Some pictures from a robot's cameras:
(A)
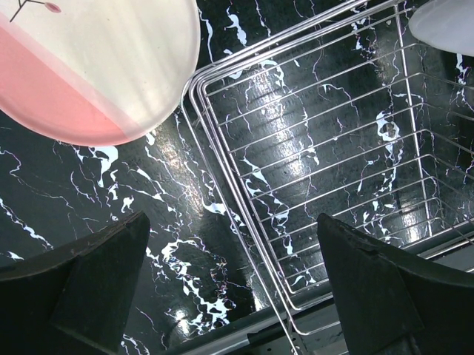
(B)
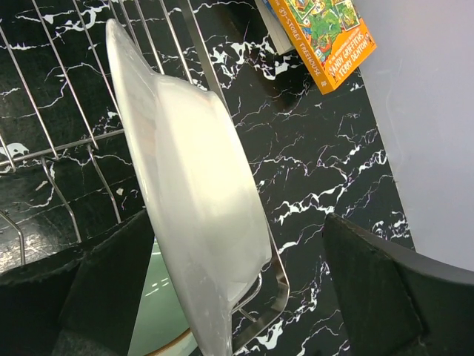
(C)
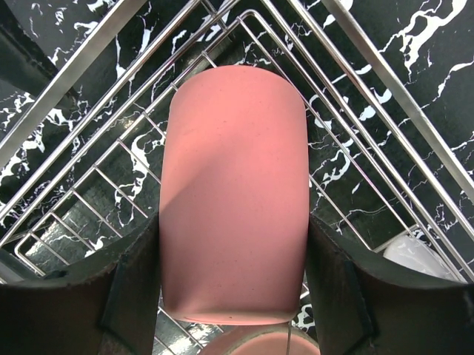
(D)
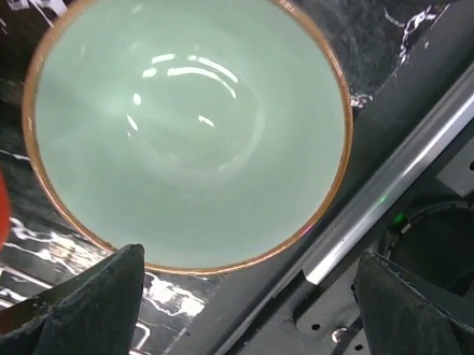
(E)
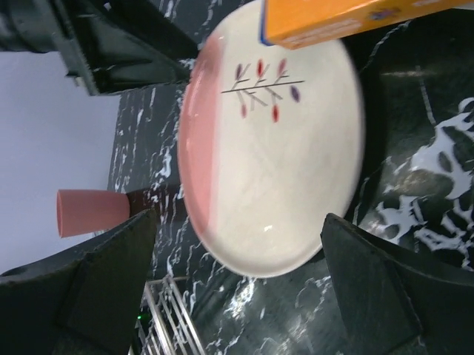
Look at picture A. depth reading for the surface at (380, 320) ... 3.4 in.
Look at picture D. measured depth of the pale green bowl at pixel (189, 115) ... 8.1 in.
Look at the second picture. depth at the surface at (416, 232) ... 21.6 in.
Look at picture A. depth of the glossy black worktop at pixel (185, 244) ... 14.0 in.
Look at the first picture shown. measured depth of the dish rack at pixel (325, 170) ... 13.5 in.
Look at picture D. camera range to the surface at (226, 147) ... 8.2 in.
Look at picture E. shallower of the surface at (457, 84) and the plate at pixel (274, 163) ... The surface at (457, 84).
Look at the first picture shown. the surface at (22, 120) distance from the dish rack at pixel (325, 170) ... 12.6 in.
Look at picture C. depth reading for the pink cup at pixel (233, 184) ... 4.2 in.
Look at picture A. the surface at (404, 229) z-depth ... 15.4 in.
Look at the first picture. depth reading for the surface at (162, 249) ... 13.9 in.
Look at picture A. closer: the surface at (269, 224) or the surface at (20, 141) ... The surface at (20, 141).
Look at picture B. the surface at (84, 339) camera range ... 3.3 in.
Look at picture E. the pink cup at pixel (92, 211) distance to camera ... 18.0 in.
